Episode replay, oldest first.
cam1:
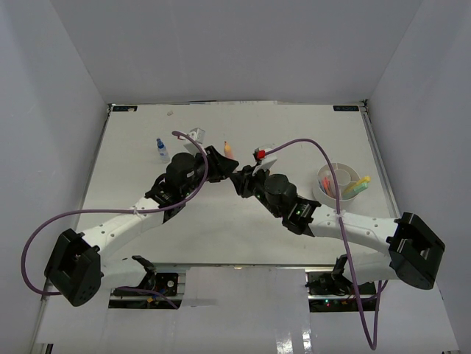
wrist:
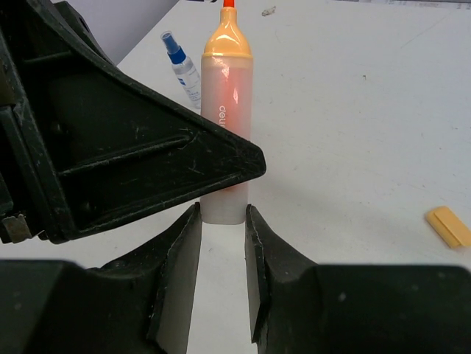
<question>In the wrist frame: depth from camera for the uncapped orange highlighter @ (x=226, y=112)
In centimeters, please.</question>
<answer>12.8 cm</answer>
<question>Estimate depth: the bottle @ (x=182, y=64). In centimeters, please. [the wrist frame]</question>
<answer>41.8 cm</answer>
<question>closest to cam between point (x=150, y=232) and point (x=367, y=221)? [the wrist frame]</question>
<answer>Point (x=367, y=221)</answer>
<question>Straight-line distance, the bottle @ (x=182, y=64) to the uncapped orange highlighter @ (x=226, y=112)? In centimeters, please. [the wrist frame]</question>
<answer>32.9 cm</answer>
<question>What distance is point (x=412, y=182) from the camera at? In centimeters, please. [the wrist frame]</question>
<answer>32.6 cm</answer>
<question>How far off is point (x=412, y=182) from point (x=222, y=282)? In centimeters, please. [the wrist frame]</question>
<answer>24.6 cm</answer>
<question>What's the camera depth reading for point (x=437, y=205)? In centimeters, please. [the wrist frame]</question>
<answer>30.6 cm</answer>
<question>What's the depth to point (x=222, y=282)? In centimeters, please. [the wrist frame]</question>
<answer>33.4 cm</answer>
